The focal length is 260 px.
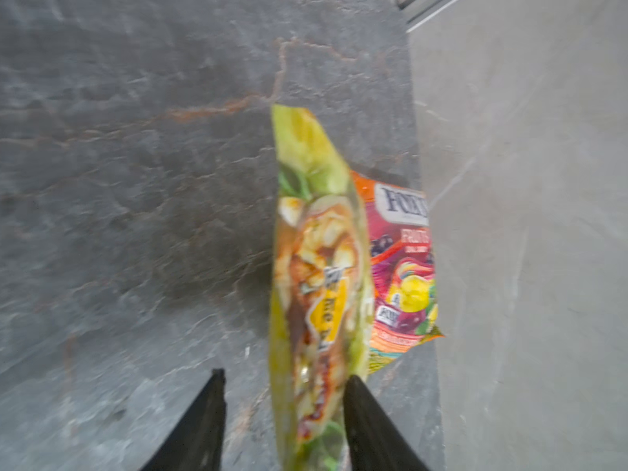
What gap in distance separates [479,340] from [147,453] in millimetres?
385

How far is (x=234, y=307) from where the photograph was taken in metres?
0.152

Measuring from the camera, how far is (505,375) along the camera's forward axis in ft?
1.155

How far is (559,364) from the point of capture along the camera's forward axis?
32.0cm

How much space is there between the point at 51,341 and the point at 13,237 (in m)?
0.041

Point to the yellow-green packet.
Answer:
[313, 265]

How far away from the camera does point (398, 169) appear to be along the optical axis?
0.990ft

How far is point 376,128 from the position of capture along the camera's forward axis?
0.274 meters

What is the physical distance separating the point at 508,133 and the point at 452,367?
29.1 cm

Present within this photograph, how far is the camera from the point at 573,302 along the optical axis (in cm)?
30.7

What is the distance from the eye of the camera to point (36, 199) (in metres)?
0.094

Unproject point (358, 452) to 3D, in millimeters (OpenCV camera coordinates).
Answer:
(13, 59, 78)

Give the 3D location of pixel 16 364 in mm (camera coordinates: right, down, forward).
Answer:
(-113, 46, 88)

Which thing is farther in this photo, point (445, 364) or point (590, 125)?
point (445, 364)

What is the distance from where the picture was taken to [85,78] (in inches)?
4.21

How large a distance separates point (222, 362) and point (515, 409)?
1.248 ft

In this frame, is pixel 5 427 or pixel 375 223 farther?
pixel 375 223
